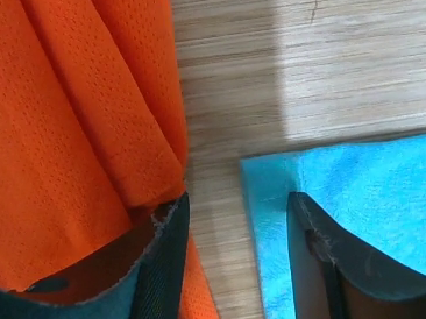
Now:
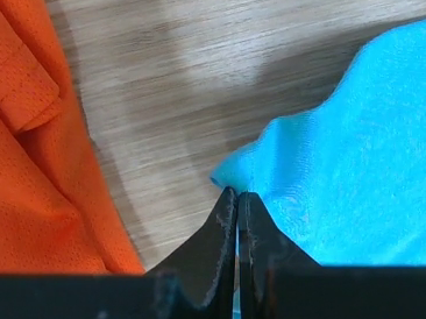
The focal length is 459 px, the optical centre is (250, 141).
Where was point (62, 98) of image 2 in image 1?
[183, 178]
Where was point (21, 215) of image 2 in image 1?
hidden
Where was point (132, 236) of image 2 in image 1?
[218, 307]
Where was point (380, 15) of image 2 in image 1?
out of view
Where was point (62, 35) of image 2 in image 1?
[186, 102]
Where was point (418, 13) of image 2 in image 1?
out of view
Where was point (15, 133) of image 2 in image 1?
[130, 208]
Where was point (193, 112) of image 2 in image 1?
hidden
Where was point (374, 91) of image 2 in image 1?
out of view
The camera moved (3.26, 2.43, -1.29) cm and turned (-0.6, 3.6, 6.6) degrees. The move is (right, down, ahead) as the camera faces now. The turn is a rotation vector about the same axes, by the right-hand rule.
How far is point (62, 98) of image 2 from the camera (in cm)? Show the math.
Same point in image 1: (183, 178)
Lens distortion: small
Without the rotation = (183, 178) rotated by (0.6, -3.6, -6.6) degrees = (158, 183)
Disparity in x = 158 − 62 = 96 px
Pixels from centre = 158 − 250 = -92 px
Depth = (focal length × move right − pixels from centre × move ahead) ÷ disparity = (459 × 3.26 − (-92) × (-1.29)) ÷ 96 = (1496.34 − 118.68) ÷ 96 = 1377.66 ÷ 96 = 14.4 cm
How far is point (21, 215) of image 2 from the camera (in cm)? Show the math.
Same point in image 1: hidden, so can't triangulate
Estimated depth ≈ 14.6 cm
